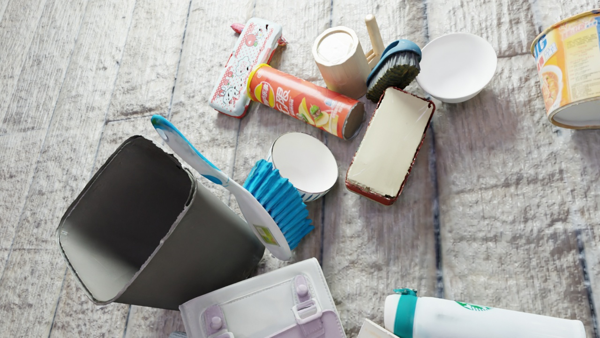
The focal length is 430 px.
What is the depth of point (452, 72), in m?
0.641
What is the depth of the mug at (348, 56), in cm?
73.1
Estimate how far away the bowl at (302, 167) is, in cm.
69.3
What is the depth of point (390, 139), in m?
0.612
